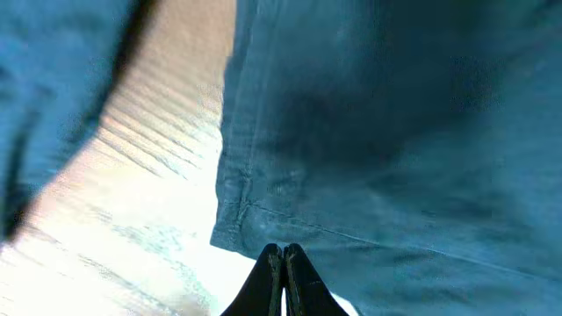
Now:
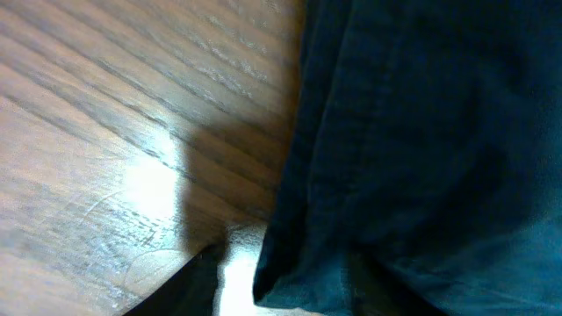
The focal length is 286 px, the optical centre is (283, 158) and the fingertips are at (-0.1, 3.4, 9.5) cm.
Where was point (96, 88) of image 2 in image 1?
[168, 151]
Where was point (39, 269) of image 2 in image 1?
[137, 250]
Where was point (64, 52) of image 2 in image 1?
[155, 134]
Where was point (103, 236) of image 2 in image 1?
[170, 231]
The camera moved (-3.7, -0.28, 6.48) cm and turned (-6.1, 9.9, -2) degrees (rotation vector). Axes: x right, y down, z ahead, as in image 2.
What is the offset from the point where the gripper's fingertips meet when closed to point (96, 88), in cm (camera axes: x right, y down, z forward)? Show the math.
Same point in image 1: (168, 151)
Lens distortion: small
Without the rotation = (168, 151) rotated by (6.1, -9.9, 2) degrees = (105, 113)
Disparity in y = 113 - 88 = 25 px
Pixels from centre = 113 - 158 = -45 px
Depth = (focal length * move down - pixels from centre * move ahead) / disparity = (286 * (-0.28) - (-45) * 6.48) / 25 = (-80.08 - (-291.6)) / 25 = 211.52 / 25 = 8.5 cm
Right of the camera = (x - centre x) * depth / focal length = (96 - 283) * 8.5 / 286 = -5.6 cm
Down from the camera = (y - centre y) * depth / focal length = (88 - 158) * 8.5 / 286 = -2.1 cm
From the fingertips = (right, down, depth) - fingertips = (-5.6, -2.1, 8.5) - (-0.1, 3.4, 9.5) = (-5.5, -5.5, -1.0) cm
Would closing now pinch that exact spot? no
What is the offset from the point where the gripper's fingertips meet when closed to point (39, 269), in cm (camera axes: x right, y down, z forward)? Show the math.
Same point in image 1: (137, 250)
Lens distortion: small
Without the rotation = (137, 250) rotated by (6.1, -9.9, 2) degrees = (71, 219)
Disparity in y = 219 - 269 = -50 px
Pixels from centre = 219 - 158 = 61 px
Depth = (focal length * move down - pixels from centre * move ahead) / disparity = (286 * (-0.28) - 61 * 6.48) / (-50) = (-80.08 - 395.28) / (-50) = -475.36 / (-50) = 9.5 cm
Right of the camera = (x - centre x) * depth / focal length = (39 - 283) * 9.5 / 286 = -8.1 cm
Down from the camera = (y - centre y) * depth / focal length = (269 - 158) * 9.5 / 286 = 3.7 cm
From the fingertips = (right, down, depth) - fingertips = (-8.1, 3.7, 9.5) - (-0.1, 3.4, 9.5) = (-8.0, 0.3, 0.0) cm
Would closing now pinch that exact spot? no
